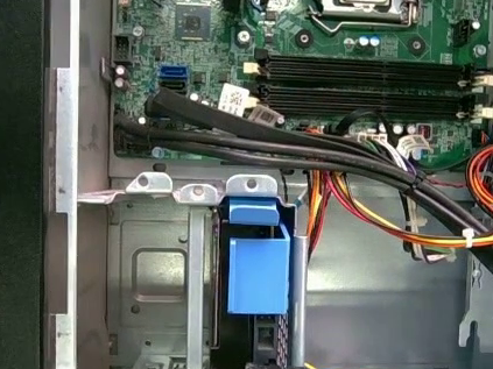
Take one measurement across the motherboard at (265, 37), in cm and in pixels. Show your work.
Physical span ~ 24.6 cm
Opposite edges: (113, 34), (489, 43)
Span in the image = sqrt((489 - 113)**2 + (43 - 34)**2) = 376 px
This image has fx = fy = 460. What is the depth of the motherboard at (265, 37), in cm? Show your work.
Distance = focal length * physical span / span in the image = 460 * 24.6 / 376 = 30.1 cm
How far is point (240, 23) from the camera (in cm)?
29.3
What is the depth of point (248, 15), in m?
0.293
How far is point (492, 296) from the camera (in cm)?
26.8
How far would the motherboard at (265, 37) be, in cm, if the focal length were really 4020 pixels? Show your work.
Distance = focal length * physical span / span in the image = 4020 * 24.6 / 376 = 263.0 cm
